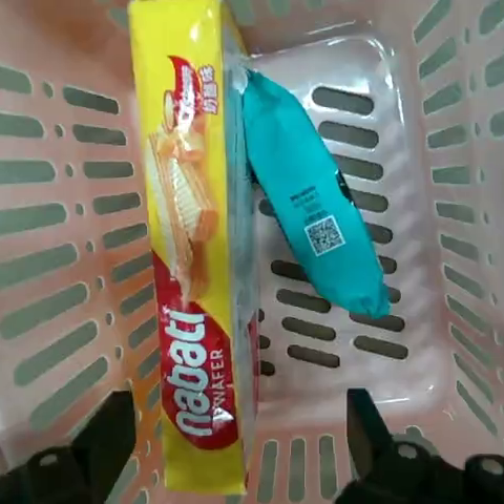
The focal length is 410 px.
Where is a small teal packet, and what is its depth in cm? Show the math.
Location: (300, 179)
Opposite edges: (249, 72), (365, 314)
Size in pixels = √((365 − 249)² + (314 − 72)²) = 268 px
True size ≈ 12.2 cm
Distance from the camera = focal length × true size / size in pixels = 410 × 12.2 / 268 = 18.7 cm
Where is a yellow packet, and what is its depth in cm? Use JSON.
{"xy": [186, 44], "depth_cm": 13.5}
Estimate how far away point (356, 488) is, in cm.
7.8
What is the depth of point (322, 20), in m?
0.205
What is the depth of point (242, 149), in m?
0.178
